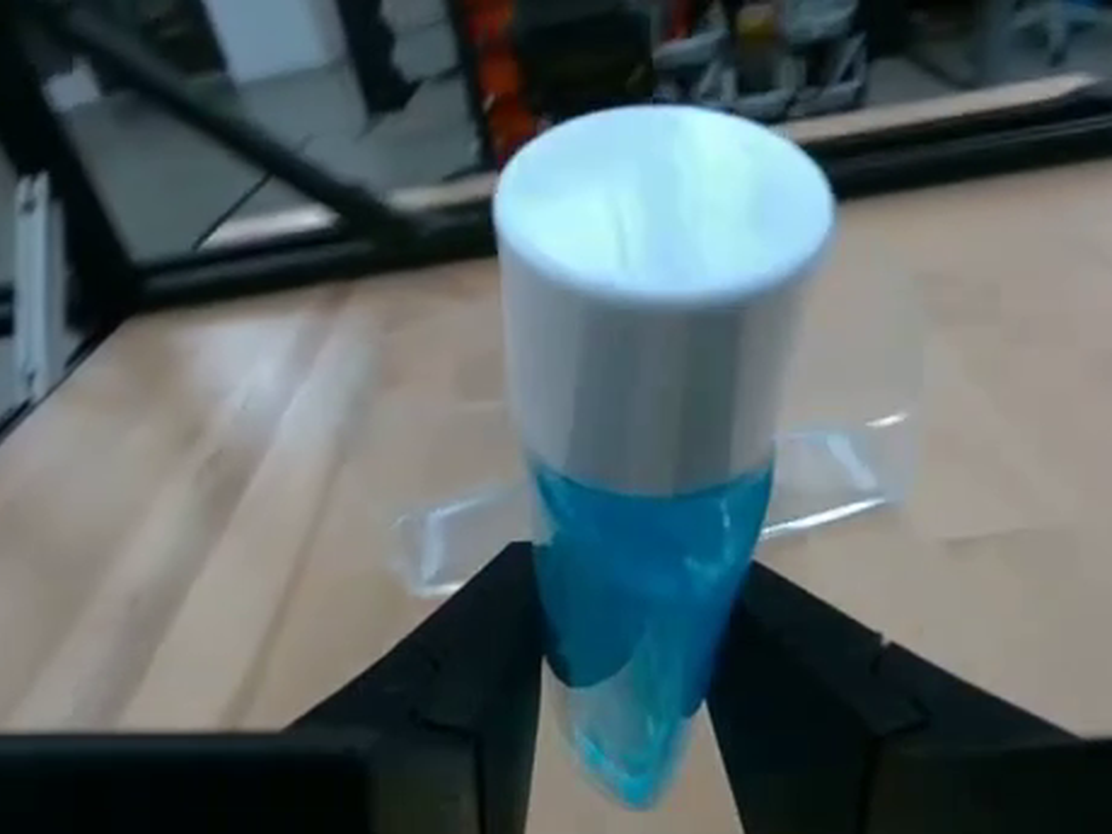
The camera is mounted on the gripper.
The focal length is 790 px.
* **the white cap measured width (centimetres):** 1.9
* **the white cap span (centimetres):** 2.7
* **camera range to the white cap (centimetres):** 4.9
